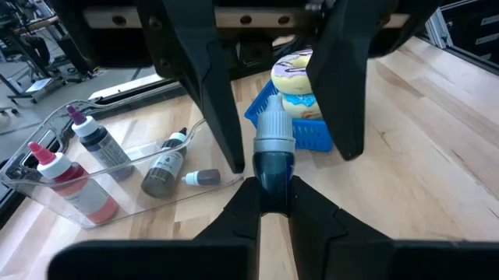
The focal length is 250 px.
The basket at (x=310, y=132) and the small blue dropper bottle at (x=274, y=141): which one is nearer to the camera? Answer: small blue dropper bottle
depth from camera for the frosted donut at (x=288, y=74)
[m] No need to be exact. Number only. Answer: 0.30
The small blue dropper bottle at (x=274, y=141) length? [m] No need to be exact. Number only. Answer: 0.05
